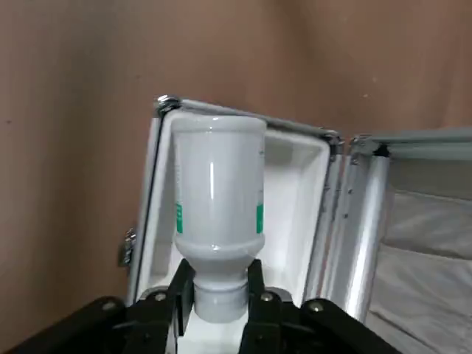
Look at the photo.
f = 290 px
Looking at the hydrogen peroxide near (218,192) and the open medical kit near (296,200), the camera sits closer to the hydrogen peroxide.
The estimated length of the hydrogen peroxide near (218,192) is 9.6 cm.
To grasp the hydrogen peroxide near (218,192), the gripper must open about 4.1 cm.
